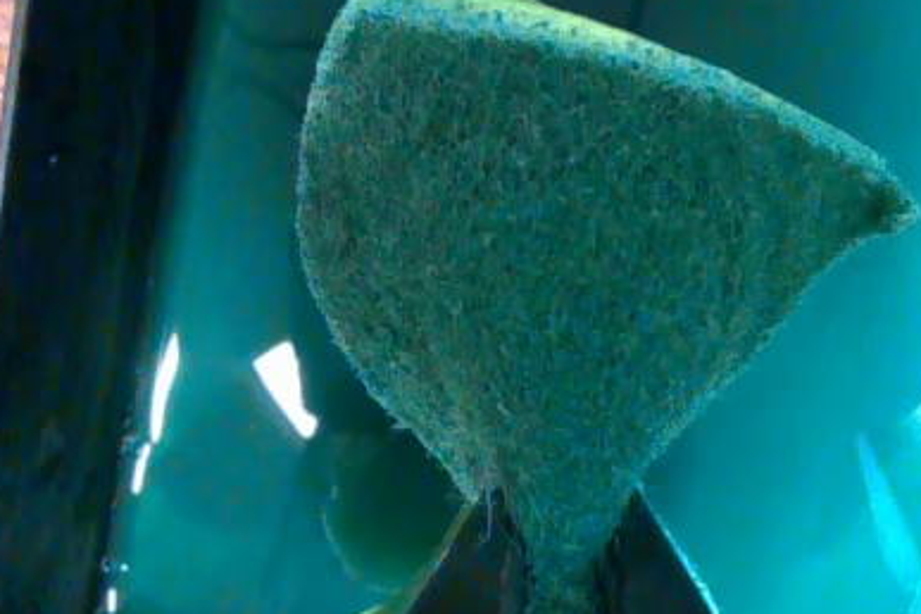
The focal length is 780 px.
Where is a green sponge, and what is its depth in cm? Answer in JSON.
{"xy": [555, 272], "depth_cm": 8.0}
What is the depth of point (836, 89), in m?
0.134
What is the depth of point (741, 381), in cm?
14.3
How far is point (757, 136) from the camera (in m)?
0.081
